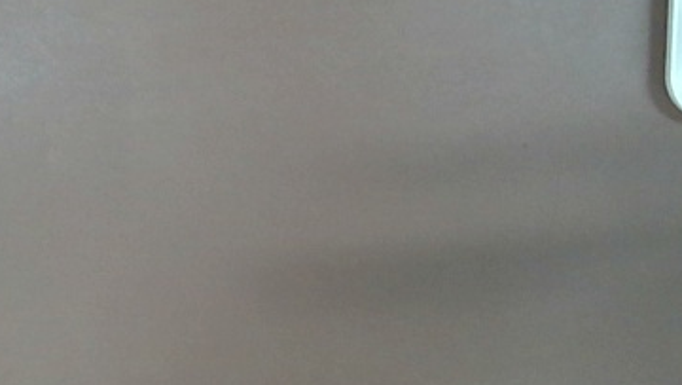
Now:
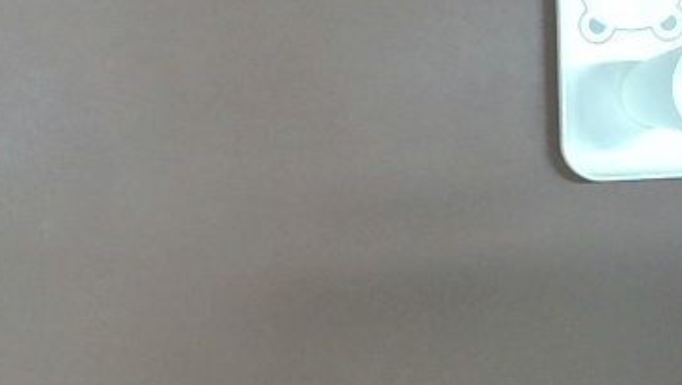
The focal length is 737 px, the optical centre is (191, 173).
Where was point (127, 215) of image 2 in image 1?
[146, 148]
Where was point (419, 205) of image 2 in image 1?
[490, 146]
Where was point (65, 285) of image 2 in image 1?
[73, 227]
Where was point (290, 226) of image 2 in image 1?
[336, 166]
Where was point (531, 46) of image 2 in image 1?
out of view
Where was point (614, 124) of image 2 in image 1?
out of view
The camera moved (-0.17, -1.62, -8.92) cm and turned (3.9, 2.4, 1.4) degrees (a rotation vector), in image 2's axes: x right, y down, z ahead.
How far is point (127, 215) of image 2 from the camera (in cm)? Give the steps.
Same point in image 1: (146, 148)
Lens distortion: small
Without the rotation = (146, 148) rotated by (-3.9, -2.4, -1.4) degrees = (115, 200)
Parallax in y = 200 − 215 = -15 px
Pixels from centre = 200 − 173 = 27 px
Depth = (focal length × move down − pixels from centre × move ahead) / parallax = (737 × (-1.62) − 27 × (-8.92)) / (-15) = (-1193.94 − (-240.84)) / (-15) = -953.1 / (-15) = 63.5 cm
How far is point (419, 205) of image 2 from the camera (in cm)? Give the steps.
Same point in image 1: (490, 146)
Lens distortion: small
Without the rotation = (490, 146) rotated by (-3.9, -2.4, -1.4) degrees = (454, 189)
Parallax in x = 454 − 419 = 35 px
Pixels from centre = 454 − 191 = 263 px
Depth = (focal length × move right − pixels from centre × move ahead) / parallax = (737 × (-0.17) − 263 × (-8.92)) / 35 = (-125.29 − (-2345.96)) / 35 = 2220.67 / 35 = 63.4 cm
